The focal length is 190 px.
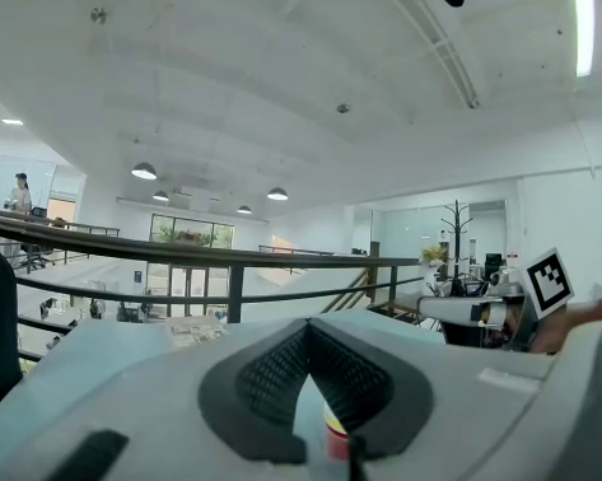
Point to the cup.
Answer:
(334, 435)

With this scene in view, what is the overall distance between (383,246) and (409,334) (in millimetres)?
5111

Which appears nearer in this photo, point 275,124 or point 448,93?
point 448,93

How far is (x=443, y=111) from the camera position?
2438 mm

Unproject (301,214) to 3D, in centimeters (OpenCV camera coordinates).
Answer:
(0.0, -83.7, 606.7)

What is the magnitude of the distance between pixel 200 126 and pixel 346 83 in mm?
3206

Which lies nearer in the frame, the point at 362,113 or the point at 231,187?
the point at 362,113

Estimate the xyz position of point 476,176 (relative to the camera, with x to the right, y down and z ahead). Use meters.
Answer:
(2.625, -0.918, 2.134)

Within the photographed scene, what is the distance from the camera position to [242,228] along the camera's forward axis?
21.888 feet

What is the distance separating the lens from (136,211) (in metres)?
5.341

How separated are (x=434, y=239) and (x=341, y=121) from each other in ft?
11.815

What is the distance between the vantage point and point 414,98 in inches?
96.16

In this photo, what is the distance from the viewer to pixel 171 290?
22.024 ft

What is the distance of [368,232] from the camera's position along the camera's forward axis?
17.915 feet

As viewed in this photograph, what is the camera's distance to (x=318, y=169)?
5297 millimetres

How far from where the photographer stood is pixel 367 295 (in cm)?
372.1

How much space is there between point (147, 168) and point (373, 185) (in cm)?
472.4

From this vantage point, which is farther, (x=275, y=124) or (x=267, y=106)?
(x=275, y=124)
